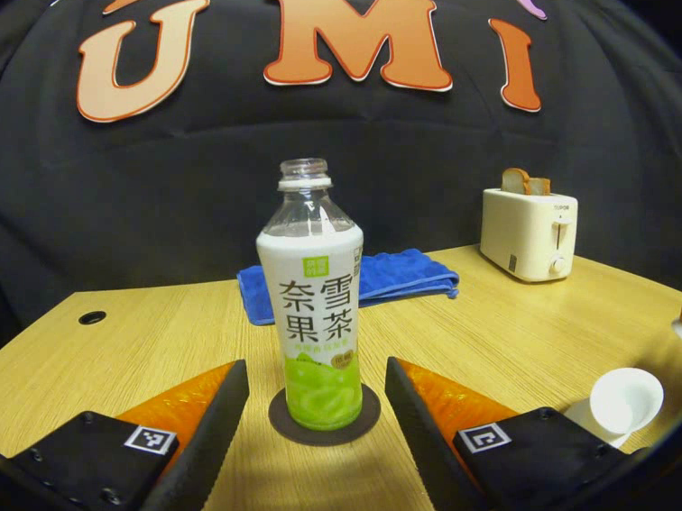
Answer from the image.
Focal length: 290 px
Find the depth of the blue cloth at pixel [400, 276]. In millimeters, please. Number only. 465
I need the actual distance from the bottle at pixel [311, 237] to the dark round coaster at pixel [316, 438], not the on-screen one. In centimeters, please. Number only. 19.6
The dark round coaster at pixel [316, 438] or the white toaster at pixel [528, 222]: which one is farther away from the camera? white toaster
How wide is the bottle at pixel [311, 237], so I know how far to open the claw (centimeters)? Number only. 4.9
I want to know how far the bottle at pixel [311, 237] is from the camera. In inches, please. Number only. 5.6
